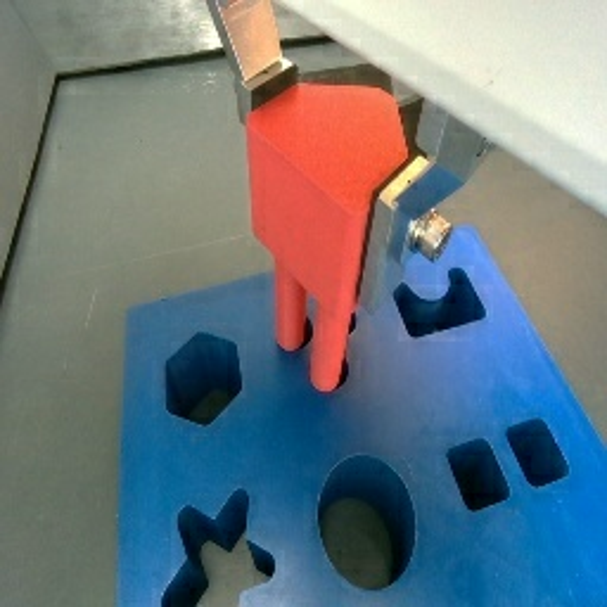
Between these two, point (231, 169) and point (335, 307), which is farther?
point (231, 169)

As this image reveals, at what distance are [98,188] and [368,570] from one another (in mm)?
332

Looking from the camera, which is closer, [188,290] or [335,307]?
[335,307]

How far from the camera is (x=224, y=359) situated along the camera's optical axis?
22.2cm

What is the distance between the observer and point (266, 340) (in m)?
0.21

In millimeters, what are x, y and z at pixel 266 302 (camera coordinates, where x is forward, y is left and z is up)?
(222, 18, 2)

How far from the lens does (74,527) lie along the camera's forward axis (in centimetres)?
20.9

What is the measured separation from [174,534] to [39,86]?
1.378ft

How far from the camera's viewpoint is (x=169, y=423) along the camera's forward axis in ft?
0.61

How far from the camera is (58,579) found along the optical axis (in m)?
0.20

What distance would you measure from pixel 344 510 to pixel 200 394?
0.10 metres

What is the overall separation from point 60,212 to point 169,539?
0.27 metres

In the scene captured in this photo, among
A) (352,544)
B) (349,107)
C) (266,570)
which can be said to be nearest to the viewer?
(349,107)

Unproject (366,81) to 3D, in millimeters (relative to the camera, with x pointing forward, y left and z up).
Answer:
(391, -74, 178)

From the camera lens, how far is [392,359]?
204mm

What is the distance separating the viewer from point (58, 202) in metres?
0.34

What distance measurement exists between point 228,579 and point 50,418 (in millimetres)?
143

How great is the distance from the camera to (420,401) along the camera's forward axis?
192mm

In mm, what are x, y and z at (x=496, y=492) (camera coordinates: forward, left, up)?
(179, -98, -68)

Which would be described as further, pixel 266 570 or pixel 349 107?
pixel 266 570

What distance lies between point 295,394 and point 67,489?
0.479 ft

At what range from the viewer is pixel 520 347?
20.7 cm

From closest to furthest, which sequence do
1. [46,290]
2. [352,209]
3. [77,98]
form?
1. [352,209]
2. [46,290]
3. [77,98]
